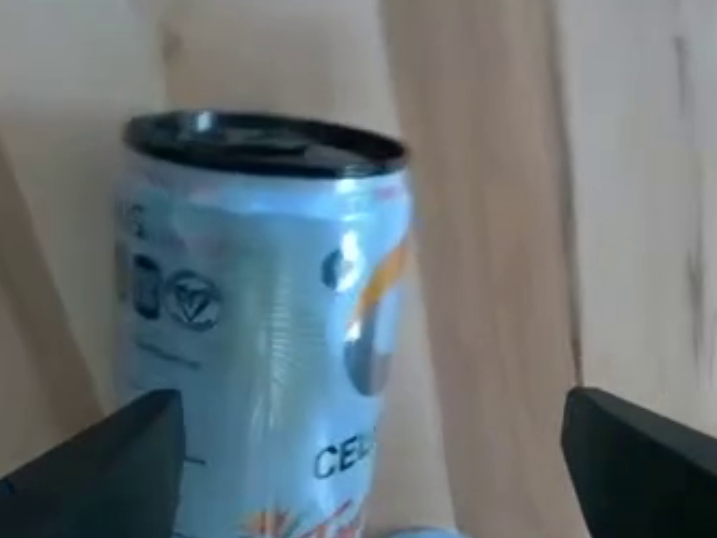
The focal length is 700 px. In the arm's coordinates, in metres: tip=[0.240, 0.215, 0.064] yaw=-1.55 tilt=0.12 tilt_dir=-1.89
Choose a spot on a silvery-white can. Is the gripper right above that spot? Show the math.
Silvery-white can: at (260, 359)
Spot straight below the gripper: (363, 357)
Gap right in the image ≈ -0.019 m
Gap up in the image ≈ 0.003 m
Image right, in the arm's axes = (cos(yaw), sin(yaw)) = (cos(-1.55), sin(-1.55)) = (0.021, -1.000)
Image up, in the arm's axes = (-sin(yaw), cos(yaw)) = (1.000, 0.021)
Move = gap right × image right + gap up × image up = -0.019 × (0.021, -1.000) + 0.003 × (1.000, 0.021) = (0.003, 0.019) m
New position = tip + move = (0.240, 0.215) + (0.003, 0.019) = (0.243, 0.234) m
Length of the move = √(0.003² + 0.019²) = 0.019 m
Lined up (within 0.02 m)? 0.019 < 0.02, so yes
